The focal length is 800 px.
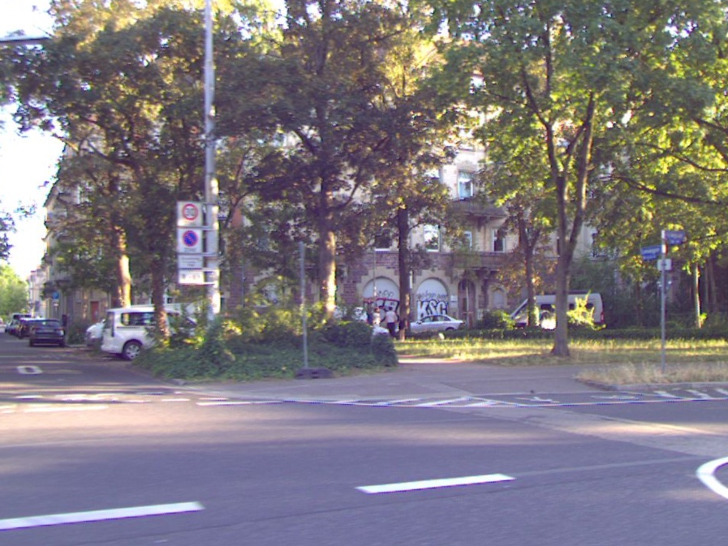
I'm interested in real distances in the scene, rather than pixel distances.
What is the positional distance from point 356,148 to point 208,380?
23.7ft

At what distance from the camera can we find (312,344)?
2100cm

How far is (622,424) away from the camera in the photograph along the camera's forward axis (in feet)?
35.7

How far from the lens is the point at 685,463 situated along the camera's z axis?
8.04 m

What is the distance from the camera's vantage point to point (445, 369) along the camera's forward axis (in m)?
20.0

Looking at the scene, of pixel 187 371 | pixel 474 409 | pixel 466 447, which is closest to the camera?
pixel 466 447

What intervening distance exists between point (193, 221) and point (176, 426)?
30.3 feet

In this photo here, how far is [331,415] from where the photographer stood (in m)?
11.8

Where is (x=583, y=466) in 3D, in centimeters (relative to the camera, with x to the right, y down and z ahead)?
(215, 183, 776)

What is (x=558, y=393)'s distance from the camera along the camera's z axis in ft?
52.0

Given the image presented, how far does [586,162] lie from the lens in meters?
28.3

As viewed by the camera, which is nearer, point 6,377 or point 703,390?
point 703,390

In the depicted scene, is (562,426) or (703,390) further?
(703,390)

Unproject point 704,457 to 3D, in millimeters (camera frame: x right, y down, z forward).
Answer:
(3575, 1862, 8337)

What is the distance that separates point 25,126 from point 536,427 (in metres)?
18.7

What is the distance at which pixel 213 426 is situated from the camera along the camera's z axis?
1066 cm

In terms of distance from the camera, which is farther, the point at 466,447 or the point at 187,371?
the point at 187,371

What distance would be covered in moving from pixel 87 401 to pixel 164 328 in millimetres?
9829

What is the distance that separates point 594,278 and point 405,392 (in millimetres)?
37402

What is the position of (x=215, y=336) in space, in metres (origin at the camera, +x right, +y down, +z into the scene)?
(-3.57, 1.48, 19.12)

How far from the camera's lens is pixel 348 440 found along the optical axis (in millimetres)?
9428

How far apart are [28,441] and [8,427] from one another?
1.58m

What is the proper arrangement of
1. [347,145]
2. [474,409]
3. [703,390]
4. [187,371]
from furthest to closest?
[347,145] → [187,371] → [703,390] → [474,409]
